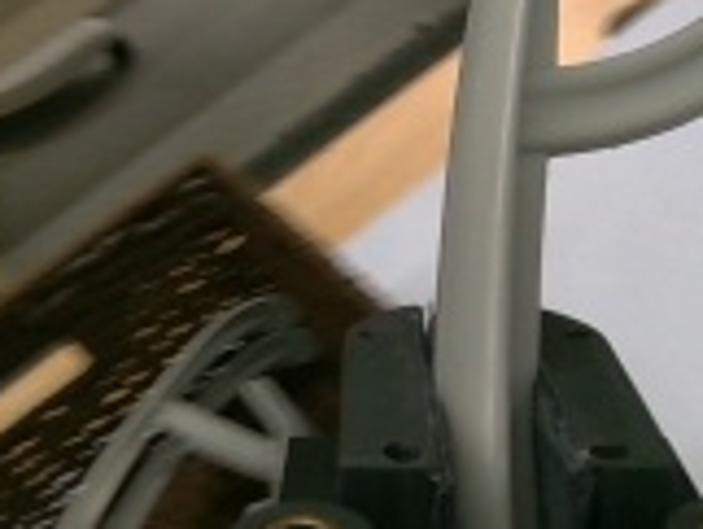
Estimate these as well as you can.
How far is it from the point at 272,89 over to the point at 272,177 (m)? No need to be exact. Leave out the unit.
0.2
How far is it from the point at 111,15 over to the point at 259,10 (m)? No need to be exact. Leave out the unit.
0.4
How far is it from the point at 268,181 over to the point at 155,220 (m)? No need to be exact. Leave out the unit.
1.2
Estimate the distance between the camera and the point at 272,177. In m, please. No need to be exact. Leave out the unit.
1.5
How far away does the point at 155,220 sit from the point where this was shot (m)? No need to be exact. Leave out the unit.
0.4
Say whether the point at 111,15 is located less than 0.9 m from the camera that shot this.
No
